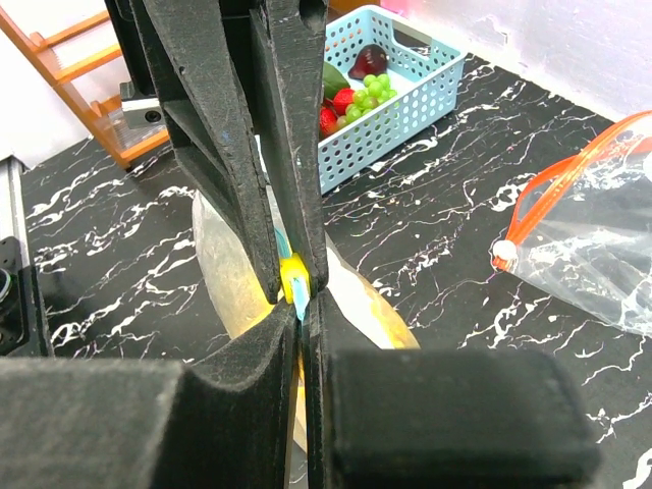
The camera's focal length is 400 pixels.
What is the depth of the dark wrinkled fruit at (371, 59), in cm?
60.6
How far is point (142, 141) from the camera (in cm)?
63.3
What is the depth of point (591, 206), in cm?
30.6
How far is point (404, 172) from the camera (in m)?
0.503
